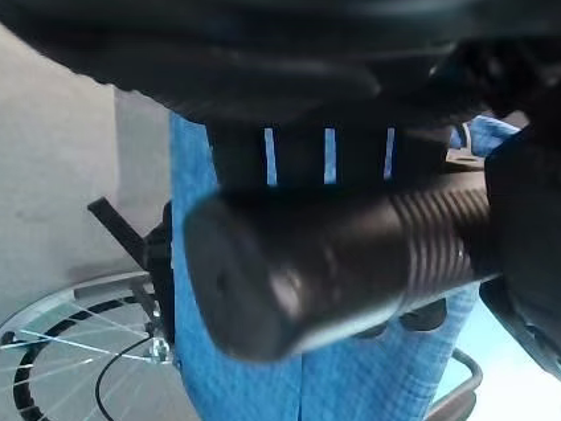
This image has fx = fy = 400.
The spot at <535, 46> further away than the spot at <410, 376>? Format: JSON
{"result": false}
Please compare the spot at <77, 273> and the spot at <492, 101> and say which is nearer to the camera. Format: JSON
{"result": "spot at <492, 101>"}
Depth of the spot at <295, 366> from the viewer (mm)? Format: JSON
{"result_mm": 203}
How much distance separates the camera from the spot at <491, 80> (mm)? Format: JSON
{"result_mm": 74}
Tell me how far into the scene the spot at <213, 205> sits, measured from the camera. [mm] Format: JSON
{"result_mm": 91}
